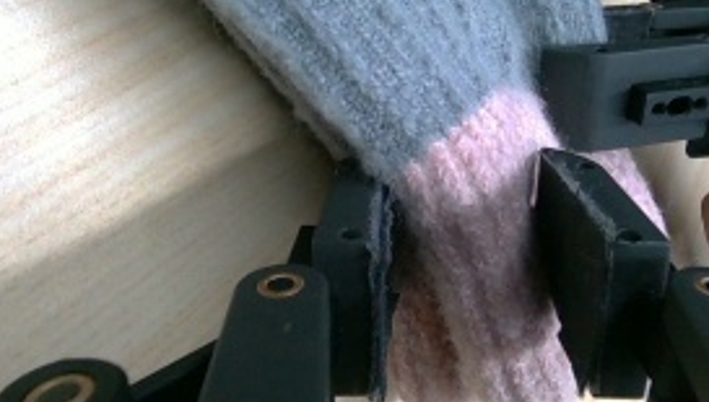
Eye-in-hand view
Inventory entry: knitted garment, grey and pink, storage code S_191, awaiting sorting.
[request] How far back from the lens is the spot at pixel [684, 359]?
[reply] 2 inches
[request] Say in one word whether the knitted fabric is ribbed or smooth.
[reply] Ribbed
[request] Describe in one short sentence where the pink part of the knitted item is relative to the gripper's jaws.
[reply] The pink part is between the two black jaws.
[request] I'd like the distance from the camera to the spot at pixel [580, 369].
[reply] 3 inches
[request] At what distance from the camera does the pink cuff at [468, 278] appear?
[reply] 3 inches
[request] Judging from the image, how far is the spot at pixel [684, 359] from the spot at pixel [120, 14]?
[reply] 4 inches
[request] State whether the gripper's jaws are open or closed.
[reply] The gripper's jaws are partly open, with knitted fabric between them.
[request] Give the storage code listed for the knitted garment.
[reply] Storage code S_191
